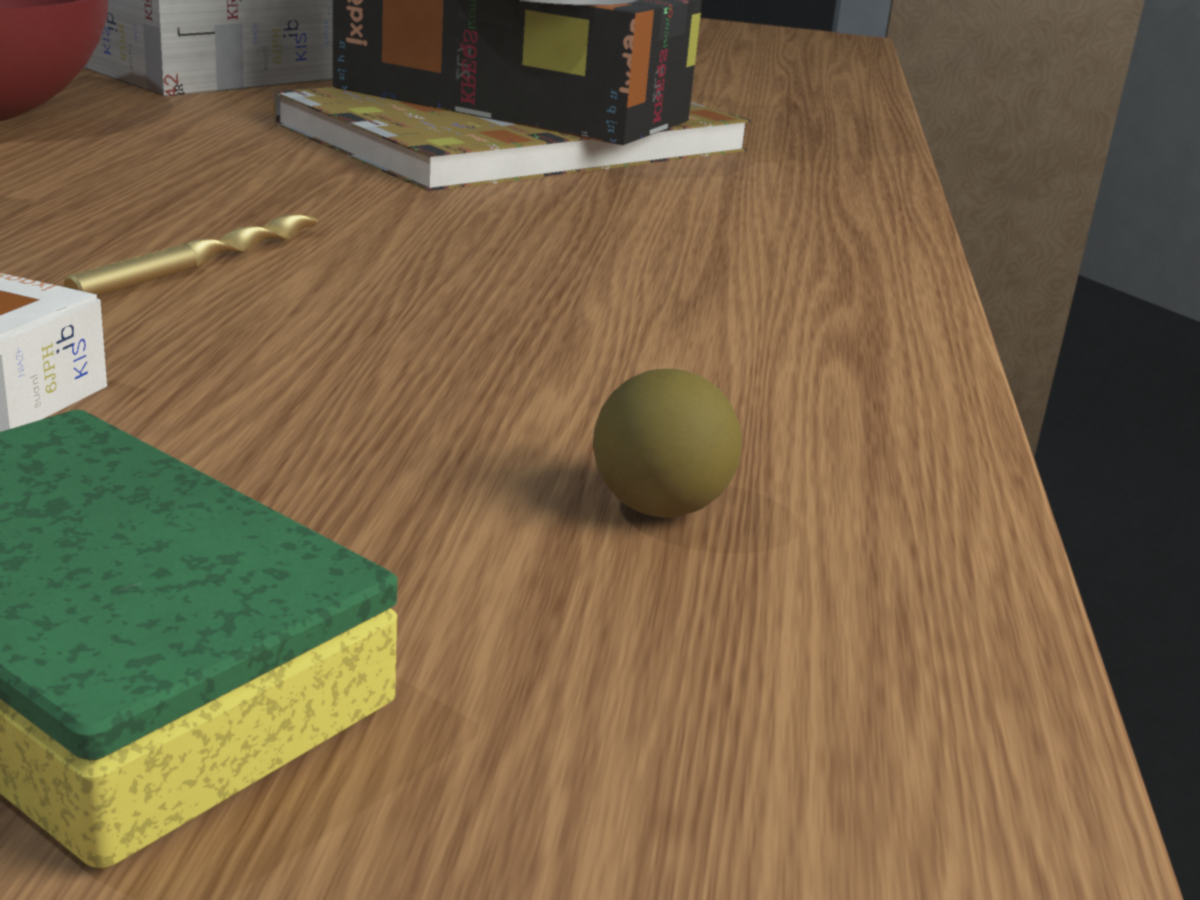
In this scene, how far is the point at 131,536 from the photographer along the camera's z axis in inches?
8.85

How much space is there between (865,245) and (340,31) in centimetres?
25.5

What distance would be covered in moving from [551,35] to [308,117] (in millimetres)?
112

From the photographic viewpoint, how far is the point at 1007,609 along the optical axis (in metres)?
0.277

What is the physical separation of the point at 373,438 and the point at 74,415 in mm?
77

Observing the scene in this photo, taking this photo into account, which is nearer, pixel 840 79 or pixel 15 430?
pixel 15 430

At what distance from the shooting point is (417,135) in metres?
0.545

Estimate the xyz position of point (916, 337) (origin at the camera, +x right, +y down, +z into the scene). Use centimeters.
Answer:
(9.7, -3.4, 42.0)

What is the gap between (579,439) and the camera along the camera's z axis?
33.4 cm

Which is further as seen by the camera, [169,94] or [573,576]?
[169,94]

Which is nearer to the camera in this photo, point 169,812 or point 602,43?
point 169,812

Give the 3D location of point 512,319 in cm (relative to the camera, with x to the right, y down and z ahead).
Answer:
(-2.6, -3.9, 40.5)

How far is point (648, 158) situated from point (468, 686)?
396 mm

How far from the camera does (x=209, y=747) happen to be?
0.198 metres

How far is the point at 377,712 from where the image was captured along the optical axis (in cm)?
23.0

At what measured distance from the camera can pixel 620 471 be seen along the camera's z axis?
28.7 centimetres

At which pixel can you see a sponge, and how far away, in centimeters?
(165,636), 20.0 centimeters

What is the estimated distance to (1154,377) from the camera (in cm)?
299.0
